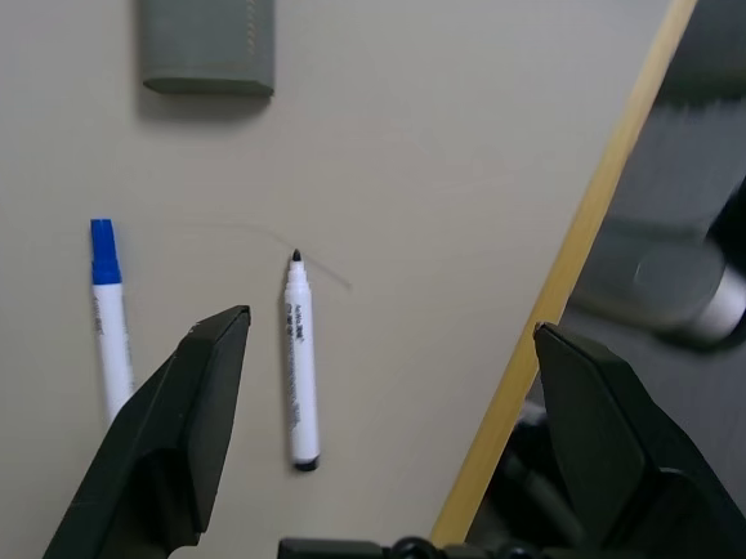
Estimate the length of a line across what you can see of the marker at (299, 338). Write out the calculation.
True span ≈ 12.2 cm
Endpoints: (295, 251), (306, 470)
Span in pixels = √((306 − 295)² + (470 − 251)²) = 219 px
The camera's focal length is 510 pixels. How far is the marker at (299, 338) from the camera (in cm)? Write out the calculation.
Distance from the camera = focal length × true span ÷ span in pixels = 510 × 12.2 ÷ 219 = 28.4 cm
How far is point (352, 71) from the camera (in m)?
0.266
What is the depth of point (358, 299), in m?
0.284
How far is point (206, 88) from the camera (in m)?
0.248
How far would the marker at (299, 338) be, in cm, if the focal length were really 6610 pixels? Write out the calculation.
Distance from the camera = focal length × true span ÷ span in pixels = 6610 × 12.2 ÷ 219 = 368.2 cm
